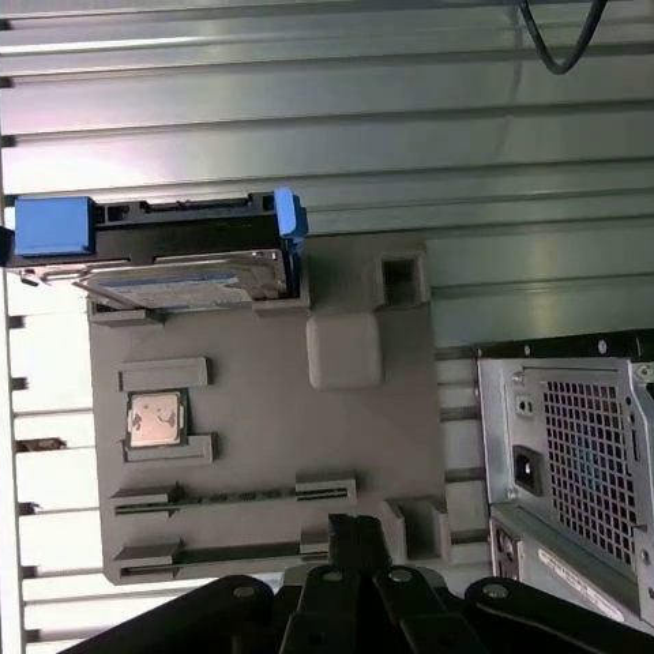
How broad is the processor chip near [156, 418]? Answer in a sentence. From the image, the width of the processor chip near [156, 418] is estimated at 35 millimetres.
